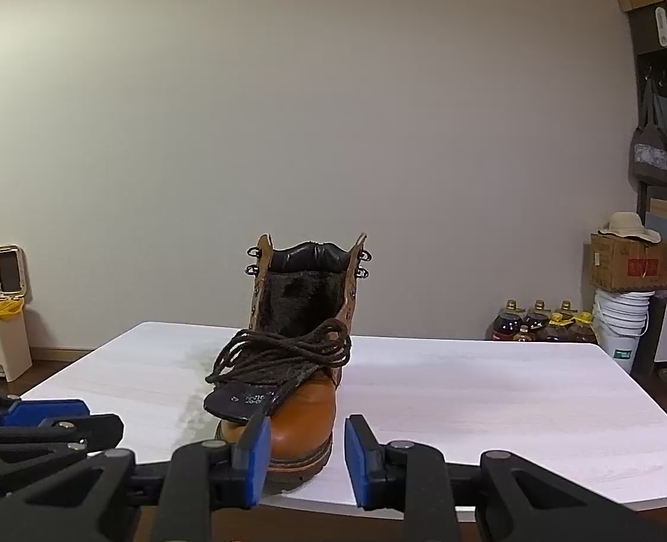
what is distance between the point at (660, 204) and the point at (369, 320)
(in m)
1.72 m

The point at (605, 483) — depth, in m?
0.30 m

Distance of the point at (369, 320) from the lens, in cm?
203 cm

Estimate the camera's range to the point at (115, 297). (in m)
1.94 m

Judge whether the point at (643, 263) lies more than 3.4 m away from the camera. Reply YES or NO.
NO

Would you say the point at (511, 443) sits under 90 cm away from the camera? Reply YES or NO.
YES

